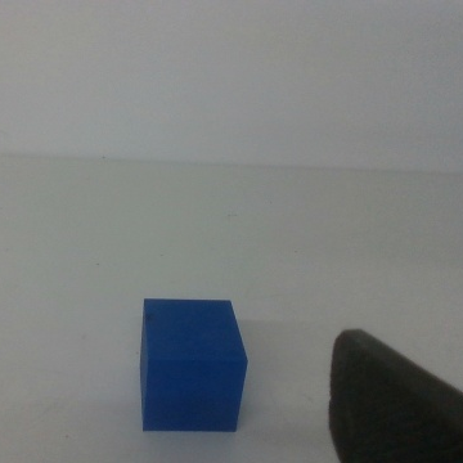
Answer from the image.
Robot, how far forward along the gripper's pointing direction is the blue cube from your fingertips in meters? Answer: 0.147 m
Work out how far left or right the blue cube is from the claw. Measure in meters. Answer: right 0.022 m
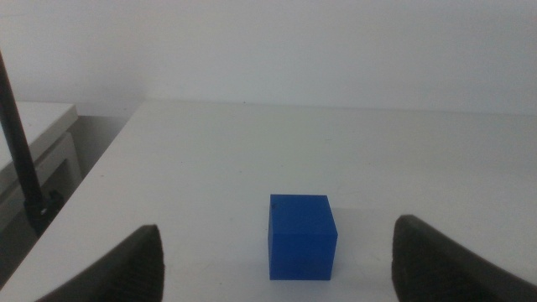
Robot, how far forward along the gripper's pointing direction is the dark thin pole from your fingertips in meters? Answer: 0.302 m
Work out how far left or right the dark thin pole is from the claw. Measure in meters. Answer: left 0.284 m
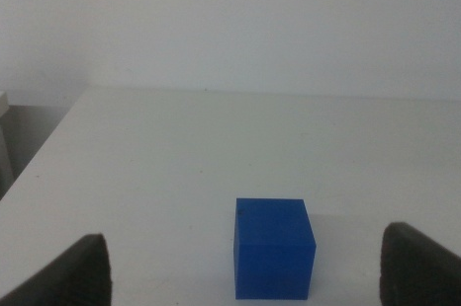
Robot, how far forward along the gripper's pointing direction is the blue cube from your fingertips in meters? Answer: 0.142 m
Work out how far left or right the blue cube is from the claw. Measure in meters. Answer: right 0.022 m
